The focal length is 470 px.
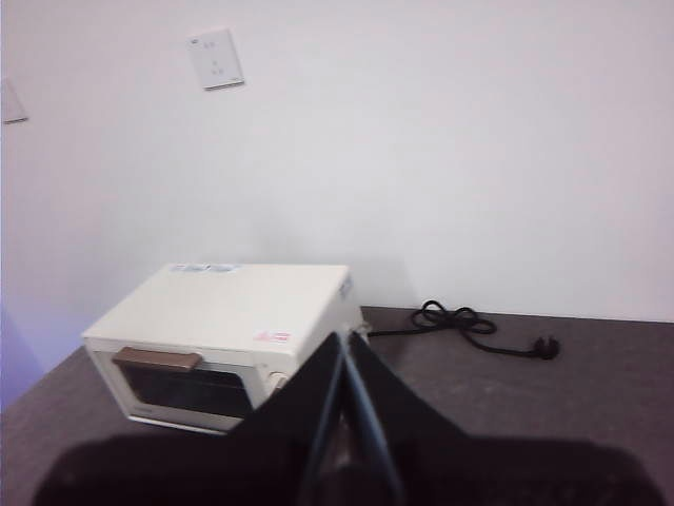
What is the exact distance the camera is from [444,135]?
73.8 cm

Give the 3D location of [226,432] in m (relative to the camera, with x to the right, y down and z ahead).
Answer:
(-0.172, 0.263, 0.693)

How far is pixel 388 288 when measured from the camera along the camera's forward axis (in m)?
0.930

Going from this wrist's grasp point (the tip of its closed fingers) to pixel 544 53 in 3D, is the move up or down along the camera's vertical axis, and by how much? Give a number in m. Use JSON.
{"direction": "up", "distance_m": 0.290}

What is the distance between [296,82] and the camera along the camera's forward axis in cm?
77.6

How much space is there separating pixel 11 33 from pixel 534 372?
1.142m

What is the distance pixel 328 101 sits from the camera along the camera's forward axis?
2.542ft

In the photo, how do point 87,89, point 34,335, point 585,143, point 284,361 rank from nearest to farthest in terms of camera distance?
1. point 284,361
2. point 585,143
3. point 87,89
4. point 34,335

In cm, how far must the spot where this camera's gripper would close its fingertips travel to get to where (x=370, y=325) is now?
77.9

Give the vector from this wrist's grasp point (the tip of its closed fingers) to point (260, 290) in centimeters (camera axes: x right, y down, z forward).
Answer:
(-12.4, 3.1, 56.2)

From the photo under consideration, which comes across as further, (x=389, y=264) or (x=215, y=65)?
(x=389, y=264)

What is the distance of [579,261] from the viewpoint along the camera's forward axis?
0.767 m

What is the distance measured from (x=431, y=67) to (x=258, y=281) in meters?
0.406

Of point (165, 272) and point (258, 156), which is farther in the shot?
point (258, 156)

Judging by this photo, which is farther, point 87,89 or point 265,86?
point 87,89

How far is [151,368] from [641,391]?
0.668 meters

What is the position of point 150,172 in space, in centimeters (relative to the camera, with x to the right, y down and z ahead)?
(-40.5, -16.4, 98.8)

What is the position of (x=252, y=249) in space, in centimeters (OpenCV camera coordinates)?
(-19.7, -0.5, 100.0)

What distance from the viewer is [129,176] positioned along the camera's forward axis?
3.331 feet

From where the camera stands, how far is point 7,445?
0.803 metres

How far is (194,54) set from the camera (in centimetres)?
81.1

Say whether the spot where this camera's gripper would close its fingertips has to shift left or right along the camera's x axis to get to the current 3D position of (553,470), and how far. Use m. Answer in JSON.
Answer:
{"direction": "right", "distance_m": 0.024}

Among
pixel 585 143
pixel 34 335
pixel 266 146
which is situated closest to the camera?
pixel 585 143

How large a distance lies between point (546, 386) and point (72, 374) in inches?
34.49

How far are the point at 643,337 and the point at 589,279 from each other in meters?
0.117

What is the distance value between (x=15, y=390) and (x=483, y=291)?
4.929 ft

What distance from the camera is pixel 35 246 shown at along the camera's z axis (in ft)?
4.125
